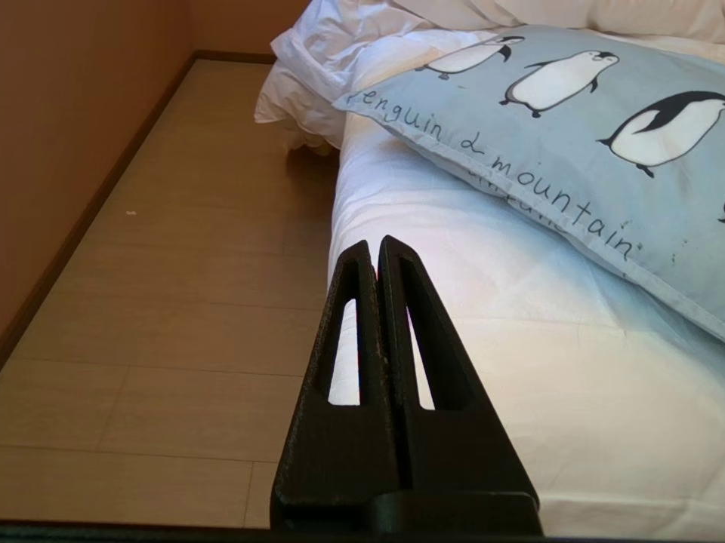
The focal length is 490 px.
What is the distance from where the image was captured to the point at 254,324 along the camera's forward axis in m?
1.160

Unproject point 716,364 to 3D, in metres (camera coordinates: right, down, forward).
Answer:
(0.305, 0.081, 0.437)

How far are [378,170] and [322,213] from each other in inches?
33.94

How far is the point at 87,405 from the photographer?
3.167ft

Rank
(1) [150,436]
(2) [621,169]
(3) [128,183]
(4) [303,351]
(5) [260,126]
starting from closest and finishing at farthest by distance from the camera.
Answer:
(2) [621,169]
(1) [150,436]
(4) [303,351]
(3) [128,183]
(5) [260,126]

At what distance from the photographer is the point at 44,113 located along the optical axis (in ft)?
3.706

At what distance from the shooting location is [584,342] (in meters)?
0.444

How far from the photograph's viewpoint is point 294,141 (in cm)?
161.7

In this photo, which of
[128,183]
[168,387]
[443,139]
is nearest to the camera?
[443,139]

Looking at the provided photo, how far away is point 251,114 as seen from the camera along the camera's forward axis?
6.380ft

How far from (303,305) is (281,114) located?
0.478 metres

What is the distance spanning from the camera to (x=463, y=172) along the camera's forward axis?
22.84 inches

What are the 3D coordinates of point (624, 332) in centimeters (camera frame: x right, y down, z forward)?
(23.5, 5.6, 45.4)

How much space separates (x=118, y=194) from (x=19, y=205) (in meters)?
0.441

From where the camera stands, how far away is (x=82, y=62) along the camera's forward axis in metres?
1.297

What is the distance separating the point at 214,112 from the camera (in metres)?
1.925

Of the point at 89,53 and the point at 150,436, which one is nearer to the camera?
the point at 150,436

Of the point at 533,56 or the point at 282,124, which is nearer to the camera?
the point at 533,56

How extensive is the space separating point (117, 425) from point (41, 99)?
79.7 cm

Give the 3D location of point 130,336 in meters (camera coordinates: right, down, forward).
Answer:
(-0.542, 0.152, 1.100)

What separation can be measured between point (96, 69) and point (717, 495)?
1.629m

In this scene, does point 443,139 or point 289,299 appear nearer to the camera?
point 443,139

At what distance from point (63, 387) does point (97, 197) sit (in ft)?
2.122
